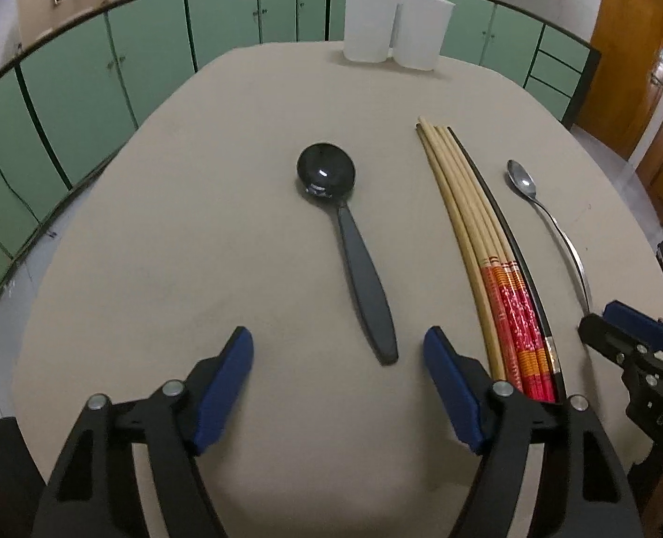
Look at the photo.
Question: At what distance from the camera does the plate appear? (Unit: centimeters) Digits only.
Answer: Not in this picture.

Question: Find the distance between the black plastic spoon and the camera. (Unit: centimeters) Digits only.
Answer: 14.2

Question: How big is the depth gap between pixel column 573, row 193 and pixel column 396, row 319? (Unit: centimeters) Digits only.
Answer: 6.8

